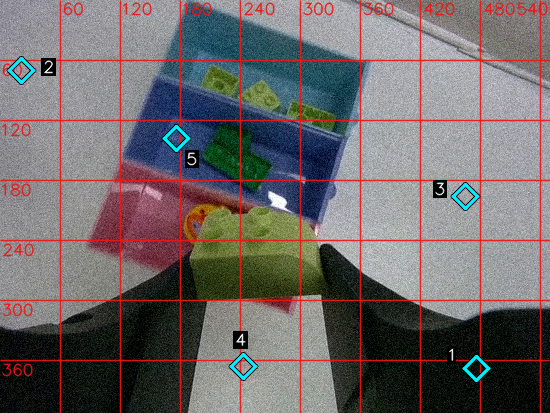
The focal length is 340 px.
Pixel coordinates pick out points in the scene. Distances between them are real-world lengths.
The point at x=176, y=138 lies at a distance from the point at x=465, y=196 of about 31.0 cm.
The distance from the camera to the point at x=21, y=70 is 33.9 cm.
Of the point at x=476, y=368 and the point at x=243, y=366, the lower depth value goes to the point at x=476, y=368.
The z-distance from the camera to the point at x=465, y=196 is 36.3 cm.
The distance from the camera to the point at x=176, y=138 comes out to 34.0 cm.
